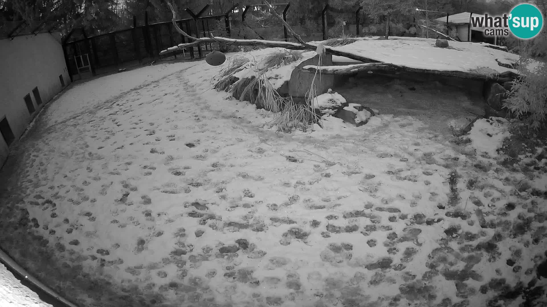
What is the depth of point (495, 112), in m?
4.148
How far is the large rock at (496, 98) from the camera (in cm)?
418.0
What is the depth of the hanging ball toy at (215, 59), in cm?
449.2
